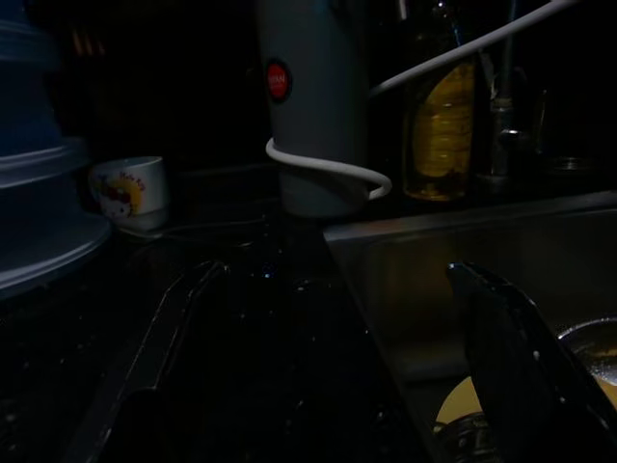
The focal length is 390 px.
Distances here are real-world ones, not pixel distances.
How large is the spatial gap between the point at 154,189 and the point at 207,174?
0.08 meters

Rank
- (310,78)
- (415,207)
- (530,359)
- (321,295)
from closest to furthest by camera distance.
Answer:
(530,359) < (321,295) < (310,78) < (415,207)

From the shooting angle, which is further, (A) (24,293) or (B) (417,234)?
(B) (417,234)

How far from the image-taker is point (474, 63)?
0.43 metres

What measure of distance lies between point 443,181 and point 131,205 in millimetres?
365

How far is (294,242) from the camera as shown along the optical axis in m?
0.39

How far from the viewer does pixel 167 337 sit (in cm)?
7.0

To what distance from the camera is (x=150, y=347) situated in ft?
0.22

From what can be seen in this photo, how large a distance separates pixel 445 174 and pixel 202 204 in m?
0.31

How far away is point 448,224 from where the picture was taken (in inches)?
18.03

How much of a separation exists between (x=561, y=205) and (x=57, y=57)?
1.851 feet

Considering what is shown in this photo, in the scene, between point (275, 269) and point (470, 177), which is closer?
point (275, 269)

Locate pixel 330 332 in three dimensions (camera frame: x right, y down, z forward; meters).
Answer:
(0.011, 0.063, 0.243)

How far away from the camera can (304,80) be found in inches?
15.33

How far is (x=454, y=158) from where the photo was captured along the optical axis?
0.47 m

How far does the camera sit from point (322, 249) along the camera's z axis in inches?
14.43

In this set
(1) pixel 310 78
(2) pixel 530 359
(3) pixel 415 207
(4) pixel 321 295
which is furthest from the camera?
(3) pixel 415 207

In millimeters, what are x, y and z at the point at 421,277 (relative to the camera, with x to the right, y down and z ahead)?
(128, 54, 458)

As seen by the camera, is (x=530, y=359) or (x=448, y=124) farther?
(x=448, y=124)

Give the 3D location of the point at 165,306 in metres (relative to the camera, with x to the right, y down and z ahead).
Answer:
(-0.029, 0.015, 0.076)

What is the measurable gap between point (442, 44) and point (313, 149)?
0.17 metres

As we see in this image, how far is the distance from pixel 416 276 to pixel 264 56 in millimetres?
295

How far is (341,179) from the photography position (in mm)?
422
